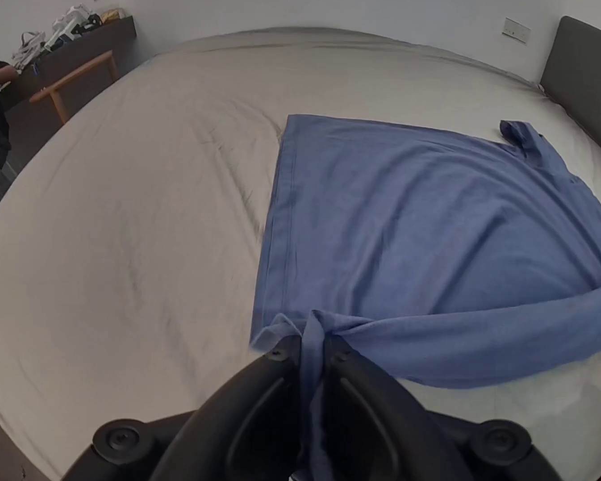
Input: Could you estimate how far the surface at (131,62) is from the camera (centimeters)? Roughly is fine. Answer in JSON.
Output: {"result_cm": 103}
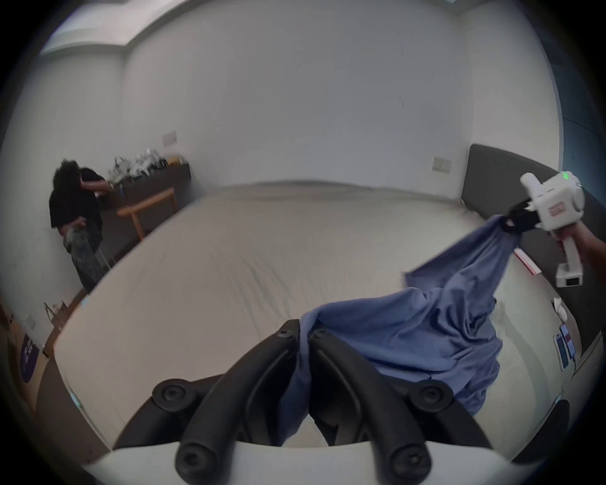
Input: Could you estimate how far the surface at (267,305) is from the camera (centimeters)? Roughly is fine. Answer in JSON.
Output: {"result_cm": 38}
